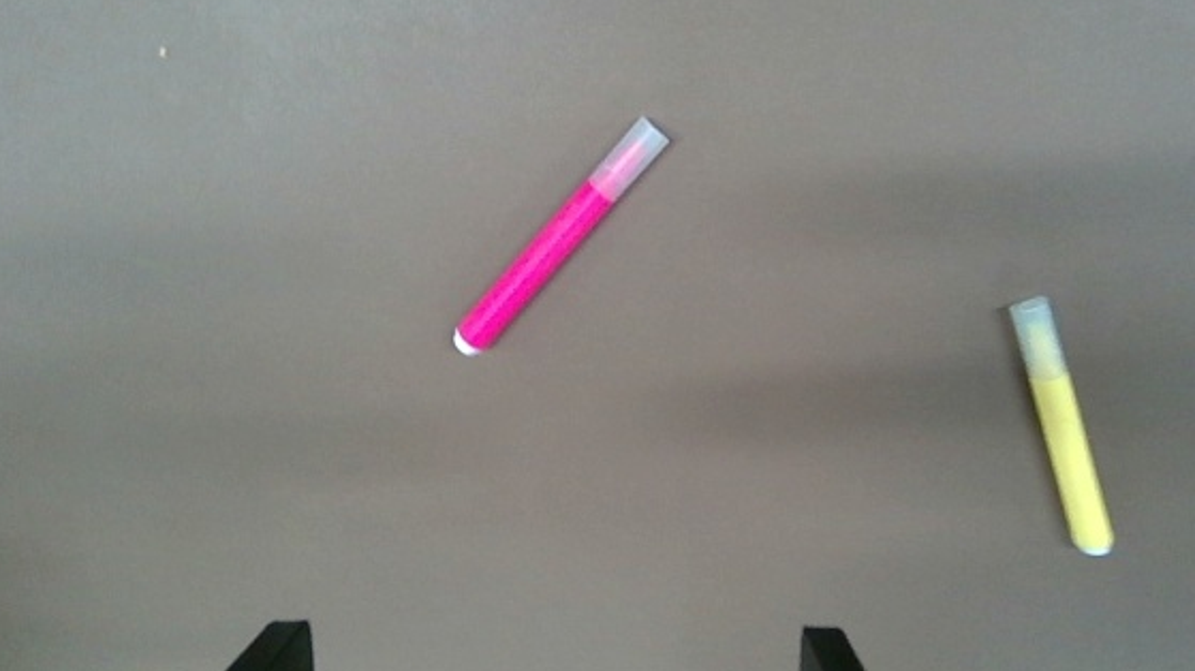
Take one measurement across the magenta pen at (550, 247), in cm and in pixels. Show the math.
Physical span ~ 13.4 cm
Opposite edges: (460, 351), (656, 127)
Span in the image = sqrt((656 - 460)**2 + (351 - 127)**2) = 298 px
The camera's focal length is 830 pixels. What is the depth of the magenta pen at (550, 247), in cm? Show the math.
Distance from the camera = focal length * physical span / span in the image = 830 * 13.4 / 298 = 37.3 cm
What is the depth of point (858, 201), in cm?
36.0
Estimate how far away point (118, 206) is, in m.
0.383
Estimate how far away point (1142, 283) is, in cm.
36.2
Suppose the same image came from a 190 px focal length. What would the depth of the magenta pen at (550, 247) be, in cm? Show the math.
Distance from the camera = focal length * physical span / span in the image = 190 * 13.4 / 298 = 8.5 cm
